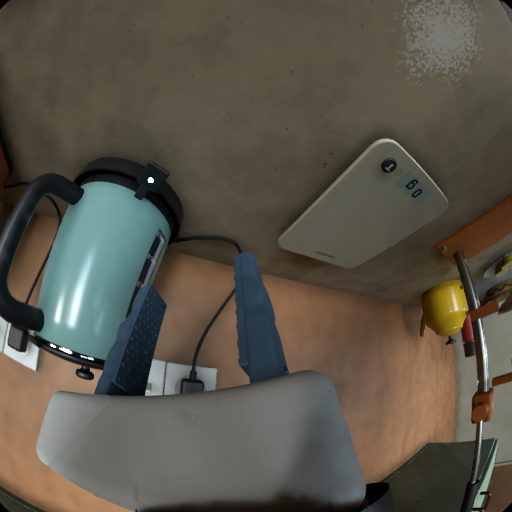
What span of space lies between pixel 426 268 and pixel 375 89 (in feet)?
1.46

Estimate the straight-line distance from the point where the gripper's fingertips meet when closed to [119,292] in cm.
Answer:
13.3

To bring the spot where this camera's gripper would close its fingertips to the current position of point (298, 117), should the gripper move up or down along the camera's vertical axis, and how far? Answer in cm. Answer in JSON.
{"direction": "up", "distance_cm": 13.3}

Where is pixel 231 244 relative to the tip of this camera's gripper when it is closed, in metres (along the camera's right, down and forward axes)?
(-0.030, -0.028, 0.219)

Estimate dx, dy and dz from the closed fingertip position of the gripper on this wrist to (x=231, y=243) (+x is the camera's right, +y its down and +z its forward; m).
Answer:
(-0.030, -0.029, 0.217)

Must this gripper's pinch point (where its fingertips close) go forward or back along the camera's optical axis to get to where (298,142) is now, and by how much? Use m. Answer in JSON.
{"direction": "forward", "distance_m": 0.050}

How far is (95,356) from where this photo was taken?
143 mm

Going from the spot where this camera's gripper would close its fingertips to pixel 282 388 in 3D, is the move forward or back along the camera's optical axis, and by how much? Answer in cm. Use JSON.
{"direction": "back", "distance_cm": 9.1}

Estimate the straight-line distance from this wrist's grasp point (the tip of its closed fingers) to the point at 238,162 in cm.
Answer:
13.2

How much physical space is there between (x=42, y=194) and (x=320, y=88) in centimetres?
27.3

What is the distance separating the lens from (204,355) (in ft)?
1.08

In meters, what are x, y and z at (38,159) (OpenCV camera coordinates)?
(-0.314, -0.140, 0.171)

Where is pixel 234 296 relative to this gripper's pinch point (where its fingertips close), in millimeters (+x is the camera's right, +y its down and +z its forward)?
(-30, 69, 266)

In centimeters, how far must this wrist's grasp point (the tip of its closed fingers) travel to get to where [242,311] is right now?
5.0

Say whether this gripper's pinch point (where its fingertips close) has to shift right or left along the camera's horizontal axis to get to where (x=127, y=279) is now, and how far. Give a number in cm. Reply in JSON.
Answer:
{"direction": "left", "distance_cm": 11.9}

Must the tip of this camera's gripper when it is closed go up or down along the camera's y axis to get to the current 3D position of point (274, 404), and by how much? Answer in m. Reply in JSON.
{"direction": "down", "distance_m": 0.027}

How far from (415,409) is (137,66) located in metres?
1.02

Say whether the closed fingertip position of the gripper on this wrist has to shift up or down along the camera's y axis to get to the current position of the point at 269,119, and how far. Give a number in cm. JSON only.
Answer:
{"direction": "up", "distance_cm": 13.2}

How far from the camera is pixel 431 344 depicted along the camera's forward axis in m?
0.65

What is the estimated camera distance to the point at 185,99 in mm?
147
